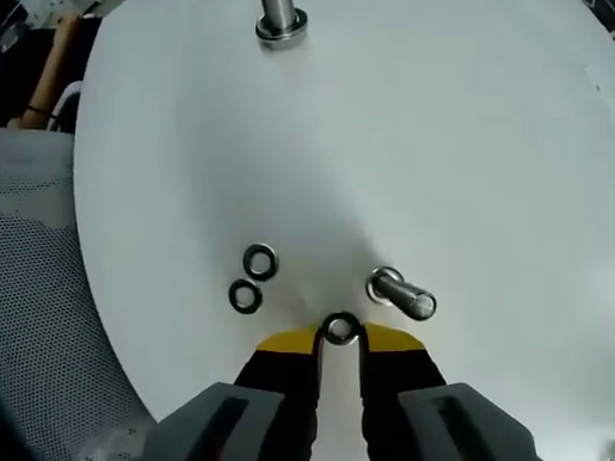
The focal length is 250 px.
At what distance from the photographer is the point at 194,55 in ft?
0.479

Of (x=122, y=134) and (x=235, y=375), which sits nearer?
(x=235, y=375)

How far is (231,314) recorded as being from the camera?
126 mm

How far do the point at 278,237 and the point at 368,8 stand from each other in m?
0.186

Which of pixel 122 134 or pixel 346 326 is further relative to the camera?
pixel 122 134

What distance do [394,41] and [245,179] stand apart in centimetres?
13.9

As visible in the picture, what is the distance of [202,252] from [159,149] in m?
0.076

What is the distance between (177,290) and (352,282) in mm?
99

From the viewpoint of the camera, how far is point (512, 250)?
0.114 m

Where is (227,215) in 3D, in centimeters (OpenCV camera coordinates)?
(-4.3, -0.8, 13.1)

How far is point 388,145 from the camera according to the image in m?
0.126

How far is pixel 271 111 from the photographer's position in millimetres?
134

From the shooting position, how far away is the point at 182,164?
137 millimetres

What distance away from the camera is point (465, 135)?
4.81 inches

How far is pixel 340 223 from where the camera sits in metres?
0.125

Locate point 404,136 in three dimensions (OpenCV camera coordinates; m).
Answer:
(0.053, -0.052, 0.126)
